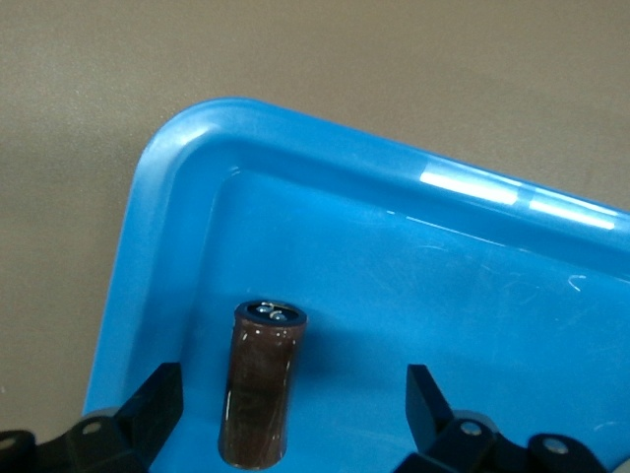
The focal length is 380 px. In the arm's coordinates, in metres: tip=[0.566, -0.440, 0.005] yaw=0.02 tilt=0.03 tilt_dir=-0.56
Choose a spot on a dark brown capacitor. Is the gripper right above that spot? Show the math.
Dark brown capacitor: at (262, 384)
Where the gripper would land: (294, 385)
Gap right in the picture ≈ -0.011 m
Gap up in the picture ≈ 0.010 m
Picture right, in the arm's axes = (cos(yaw), sin(yaw)) = (cos(0.02), sin(0.02)) = (1.000, 0.020)
Picture up, in the arm's axes = (-sin(yaw), cos(yaw)) = (-0.020, 1.000)
Move = gap right × picture right + gap up × picture up = -0.011 × (1.000, 0.020) + 0.010 × (-0.020, 1.000) = (-0.011, 0.010) m
Target = tip + move = (0.566, -0.440) + (-0.011, 0.010) = (0.555, -0.430) m
Length of the move = √((-0.011)² + 0.010²) = 0.015 m
Lined up (within 0.02 m)? 0.015 < 0.02, so yes
